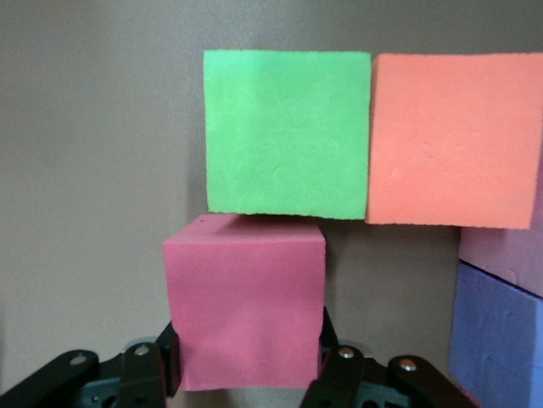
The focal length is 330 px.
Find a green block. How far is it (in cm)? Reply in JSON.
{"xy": [288, 131], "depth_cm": 11.7}
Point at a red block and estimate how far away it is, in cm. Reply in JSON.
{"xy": [247, 301], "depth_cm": 12.0}
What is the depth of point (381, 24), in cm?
17.2
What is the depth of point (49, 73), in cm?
18.4
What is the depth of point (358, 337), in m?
0.184
